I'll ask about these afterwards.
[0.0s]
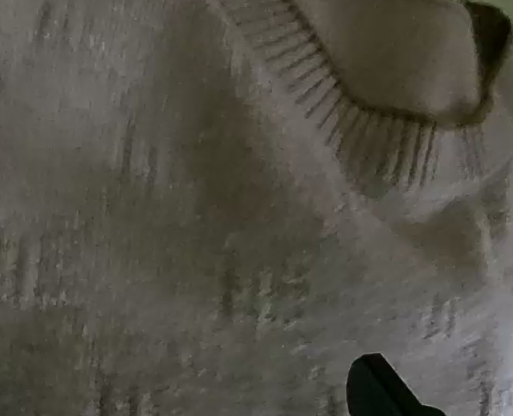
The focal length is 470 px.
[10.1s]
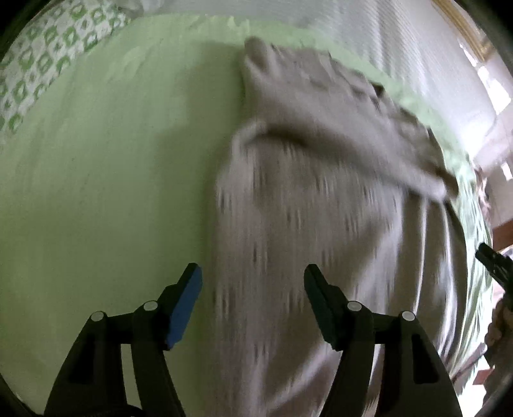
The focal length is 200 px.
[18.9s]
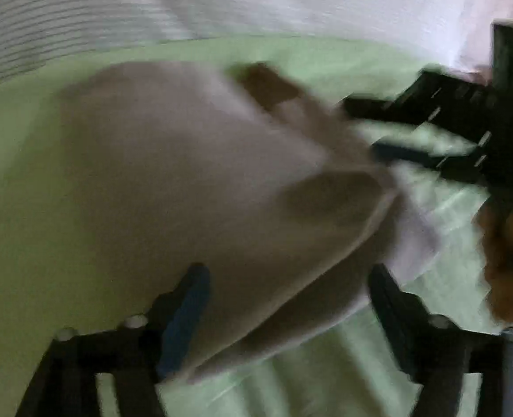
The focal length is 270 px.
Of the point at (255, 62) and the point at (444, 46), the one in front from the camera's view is the point at (255, 62).
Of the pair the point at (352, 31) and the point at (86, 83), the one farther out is the point at (352, 31).
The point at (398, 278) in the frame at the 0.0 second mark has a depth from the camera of 14 cm.
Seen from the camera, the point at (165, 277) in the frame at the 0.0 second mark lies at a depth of 12 cm.
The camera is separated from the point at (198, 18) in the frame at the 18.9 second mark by 31 cm.
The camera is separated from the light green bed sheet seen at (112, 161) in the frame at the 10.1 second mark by 19 cm.
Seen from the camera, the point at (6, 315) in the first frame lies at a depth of 11 cm.
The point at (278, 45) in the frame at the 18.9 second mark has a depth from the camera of 36 cm.
